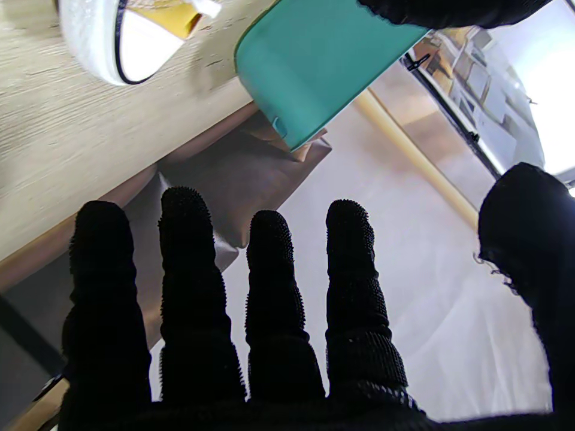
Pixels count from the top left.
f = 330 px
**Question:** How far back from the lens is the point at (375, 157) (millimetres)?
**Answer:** 899 mm

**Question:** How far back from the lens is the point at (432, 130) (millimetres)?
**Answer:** 1108 mm

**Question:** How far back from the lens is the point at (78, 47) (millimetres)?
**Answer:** 153 mm

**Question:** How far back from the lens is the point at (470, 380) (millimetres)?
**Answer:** 723 mm

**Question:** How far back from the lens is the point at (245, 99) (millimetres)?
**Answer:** 671 mm

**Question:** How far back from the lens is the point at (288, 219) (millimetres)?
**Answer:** 674 mm

